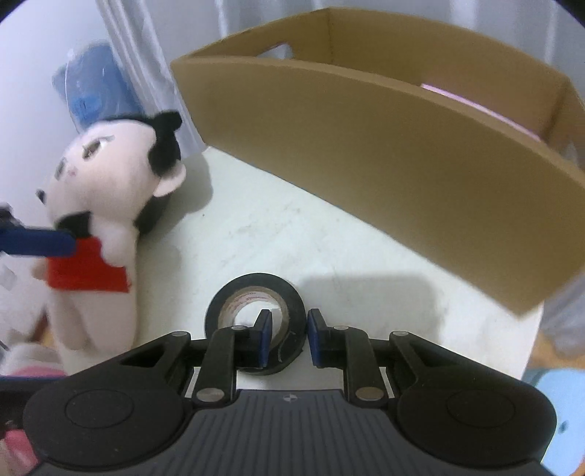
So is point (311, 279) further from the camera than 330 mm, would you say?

Nope.

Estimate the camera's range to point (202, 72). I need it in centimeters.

18.0 cm.

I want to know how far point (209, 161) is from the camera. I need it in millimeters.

265 mm.

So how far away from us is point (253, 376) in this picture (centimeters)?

14.8 cm.

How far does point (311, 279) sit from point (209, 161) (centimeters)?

17.4 cm.

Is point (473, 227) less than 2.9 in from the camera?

Nope.

